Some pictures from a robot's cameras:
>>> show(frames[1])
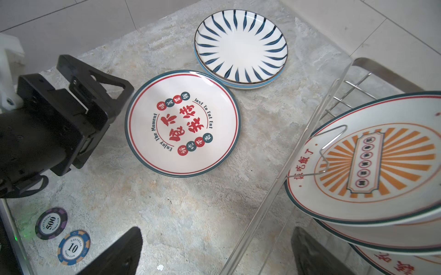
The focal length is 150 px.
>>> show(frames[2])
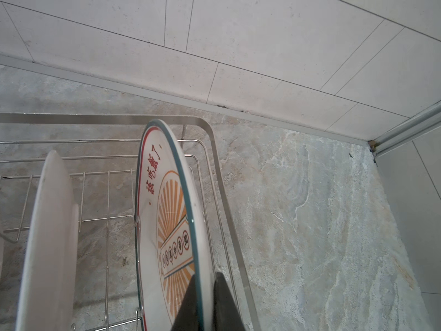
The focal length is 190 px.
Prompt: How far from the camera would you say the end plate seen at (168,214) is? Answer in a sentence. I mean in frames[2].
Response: The camera's distance to the end plate seen at (168,214) comes out to 14.3 cm.

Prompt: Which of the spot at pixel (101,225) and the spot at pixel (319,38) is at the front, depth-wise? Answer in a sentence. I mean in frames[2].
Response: Between the spot at pixel (101,225) and the spot at pixel (319,38), the lens is nearest to the spot at pixel (101,225).

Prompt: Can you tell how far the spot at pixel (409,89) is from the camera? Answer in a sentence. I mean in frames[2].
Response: The camera sees the spot at pixel (409,89) at a depth of 40.9 cm.

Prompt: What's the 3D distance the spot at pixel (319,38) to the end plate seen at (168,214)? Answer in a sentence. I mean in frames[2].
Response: The vector from the spot at pixel (319,38) to the end plate seen at (168,214) has a length of 34.9 cm.

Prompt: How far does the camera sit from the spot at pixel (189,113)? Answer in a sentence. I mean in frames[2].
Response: Looking through the camera, the spot at pixel (189,113) is about 36.8 cm away.

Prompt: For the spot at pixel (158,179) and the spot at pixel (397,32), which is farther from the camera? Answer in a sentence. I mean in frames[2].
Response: Of the pair the spot at pixel (158,179) and the spot at pixel (397,32), the one farther out is the spot at pixel (397,32).

